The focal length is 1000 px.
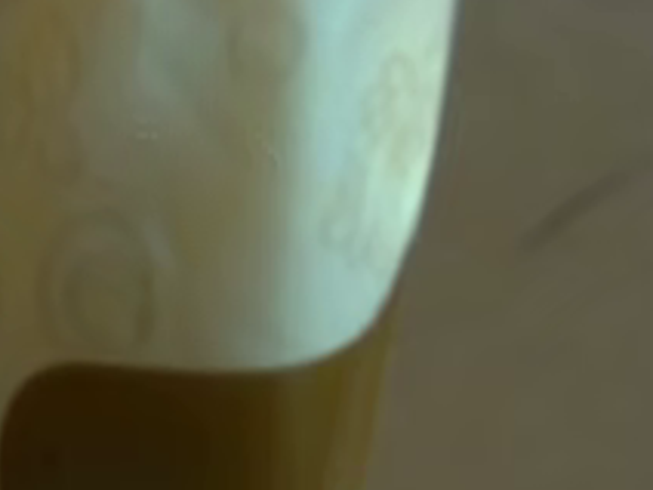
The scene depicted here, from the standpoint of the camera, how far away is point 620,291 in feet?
0.820

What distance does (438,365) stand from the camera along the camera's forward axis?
0.266 metres

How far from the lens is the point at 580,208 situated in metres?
0.235

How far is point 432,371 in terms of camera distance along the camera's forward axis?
26.8 centimetres

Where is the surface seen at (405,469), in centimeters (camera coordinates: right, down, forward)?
(2.1, 6.5, 29.3)

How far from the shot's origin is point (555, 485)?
0.964 ft

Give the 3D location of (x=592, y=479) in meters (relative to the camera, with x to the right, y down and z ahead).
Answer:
(0.072, 0.065, 0.292)

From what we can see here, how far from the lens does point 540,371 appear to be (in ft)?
0.875

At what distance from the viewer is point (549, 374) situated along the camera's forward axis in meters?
0.267

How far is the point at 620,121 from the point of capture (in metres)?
0.222

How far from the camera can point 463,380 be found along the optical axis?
0.270 meters
